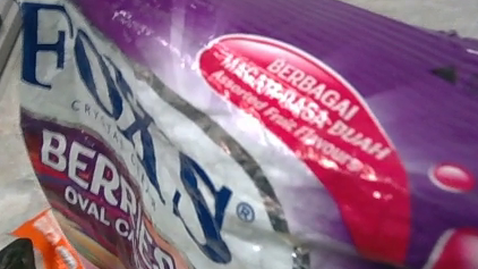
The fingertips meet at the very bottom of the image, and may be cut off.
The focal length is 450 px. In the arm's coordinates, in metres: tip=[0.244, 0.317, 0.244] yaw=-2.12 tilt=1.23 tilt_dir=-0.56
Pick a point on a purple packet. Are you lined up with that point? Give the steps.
Purple packet: pixel (261, 167)
Where the gripper would land if lowered vertically: (183, 261)
Gap right in the picture ≈ 0.009 m
Gap up in the picture ≈ -0.009 m (measured in the arm's xy plane; from this camera angle, the point appears above the landing spot)
Picture right, in the arm's axes = (cos(yaw), sin(yaw)) = (cos(-2.12), sin(-2.12)) = (-0.522, -0.853)
Picture up, in the arm's axes = (-sin(yaw), cos(yaw)) = (0.853, -0.522)
Move = gap right * picture right + gap up * picture up = 0.009 * (-0.522, -0.853) + (-0.009) * (0.853, -0.522) = (-0.012, -0.003) m
Goal = tip + move = (0.244, 0.317) + (-0.012, -0.003) = (0.232, 0.314) m
Distance to move = sqrt((-0.012)^2 + (-0.003)^2) = 0.012 m
Lined up (within 0.02 m)? 0.012 < 0.02, so yes
